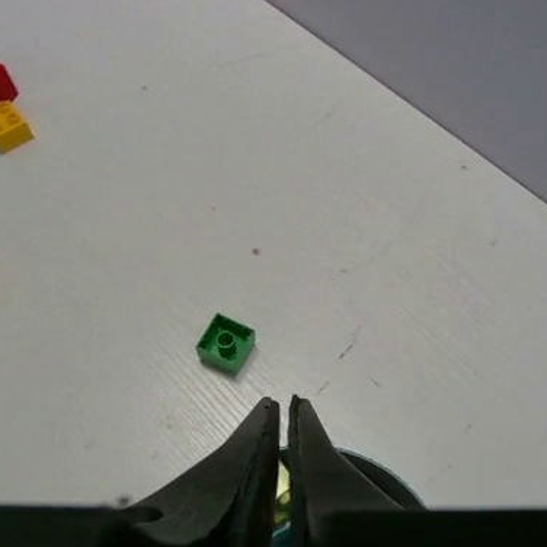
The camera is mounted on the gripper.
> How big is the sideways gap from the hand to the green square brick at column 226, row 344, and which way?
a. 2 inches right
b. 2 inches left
b
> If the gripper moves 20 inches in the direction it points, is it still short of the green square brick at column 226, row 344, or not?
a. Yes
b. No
b
